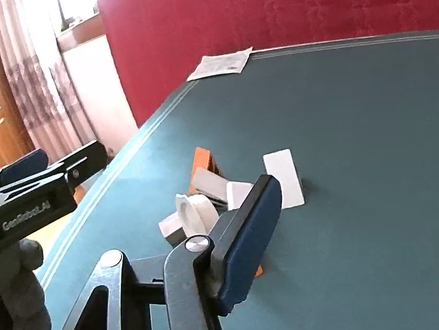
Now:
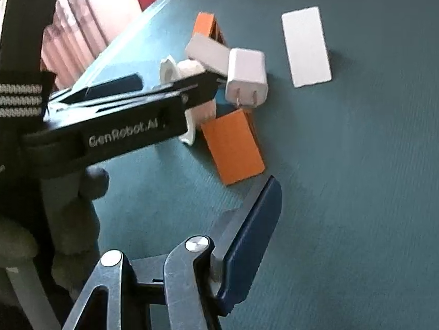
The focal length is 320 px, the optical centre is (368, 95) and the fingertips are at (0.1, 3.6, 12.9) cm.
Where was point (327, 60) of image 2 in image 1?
[300, 188]
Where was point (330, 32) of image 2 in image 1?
[301, 163]
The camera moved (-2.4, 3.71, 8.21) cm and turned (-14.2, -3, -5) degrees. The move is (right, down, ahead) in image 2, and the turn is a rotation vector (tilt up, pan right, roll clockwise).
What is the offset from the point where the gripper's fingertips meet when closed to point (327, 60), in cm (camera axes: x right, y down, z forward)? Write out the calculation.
Match in image 1: (300, 188)
Lens distortion: too large to triangulate
Depth ≈ 24.0 cm
Right of the camera = (x − centre x) × depth ÷ focal length = (327 − 368) × 24.0 ÷ 320 = -3.1 cm
Down from the camera = (y − centre y) × depth ÷ focal length = (60 − 95) × 24.0 ÷ 320 = -2.6 cm
Offset = (right, down, depth) − fingertips = (-3.1, -2.6, 24.0) − (0.1, 3.6, 12.9) = (-3.2, -6.2, 11.1) cm
Would closing now pinch that exact spot? no
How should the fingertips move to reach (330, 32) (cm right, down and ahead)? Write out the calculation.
Match in image 1: (301, 163)
Lens distortion: small
With the camera's turn undone = (301, 163) rotated by (14.2, 3, 5) degrees = (317, 77)
Parallax in y = 77 − 32 = 45 px
Pixels from centre = 77 − 95 = -18 px
Depth = (focal length × move down − pixels from centre × move ahead) ÷ parallax = (320 × 3.71 − (-18) × 8.21) ÷ 45 = (1187.2 − (-147.78)) ÷ 45 = 1334.98 ÷ 45 = 29.7 cm
Right of the camera = (x − centre x) × depth ÷ focal length = (330 − 368) × 29.7 ÷ 320 = -3.5 cm
Down from the camera = (y − centre y) × depth ÷ focal length = (32 − 95) × 29.7 ÷ 320 = -5.8 cm
Offset = (right, down, depth) − fingertips = (-3.5, -5.8, 29.7) − (0.1, 3.6, 12.9) = (-3.6, -9.4, 16.8) cm
Would closing now pinch that exact spot? no
